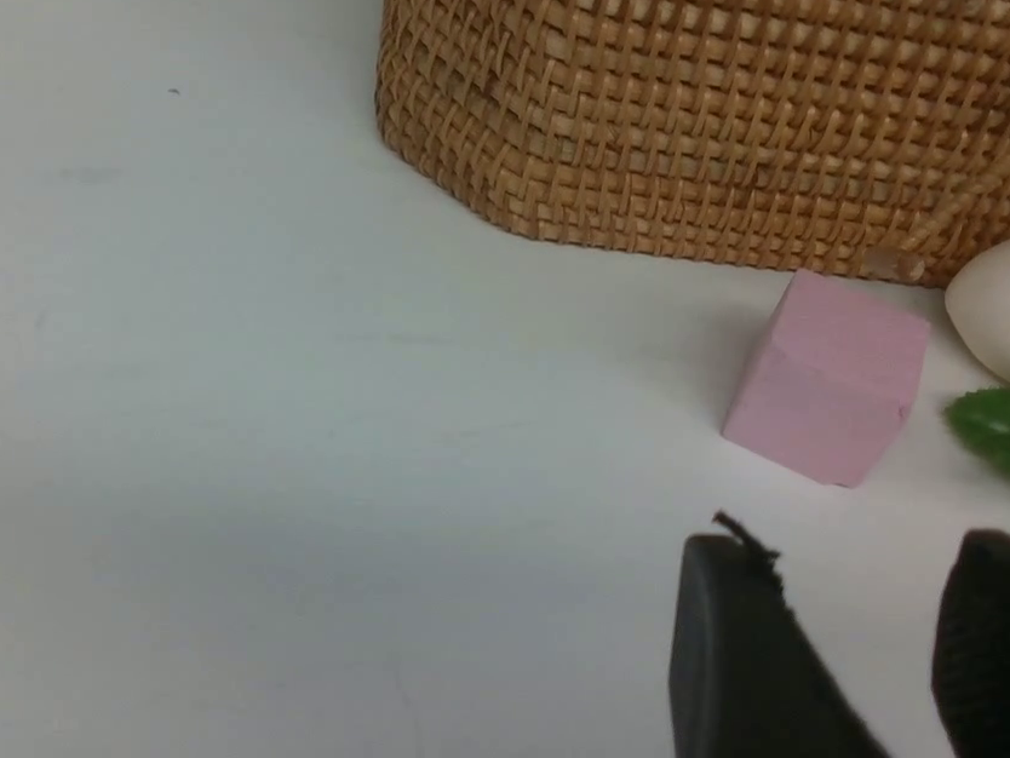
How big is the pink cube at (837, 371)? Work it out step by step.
Real size ≈ 4.6 cm
Opposite edges: (791, 469), (872, 297)
Size in the image = sqrt((872 - 791)^2 + (469 - 297)^2) = 190 px
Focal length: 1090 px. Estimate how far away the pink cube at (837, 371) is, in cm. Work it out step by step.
Depth = focal length * real size / size in the image = 1090 * 4.6 / 190 = 26.4 cm
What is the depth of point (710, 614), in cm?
9.8
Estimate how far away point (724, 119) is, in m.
0.289
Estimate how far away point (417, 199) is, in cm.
31.8
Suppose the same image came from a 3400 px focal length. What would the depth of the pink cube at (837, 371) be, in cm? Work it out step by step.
Depth = focal length * real size / size in the image = 3400 * 4.6 / 190 = 82.3 cm
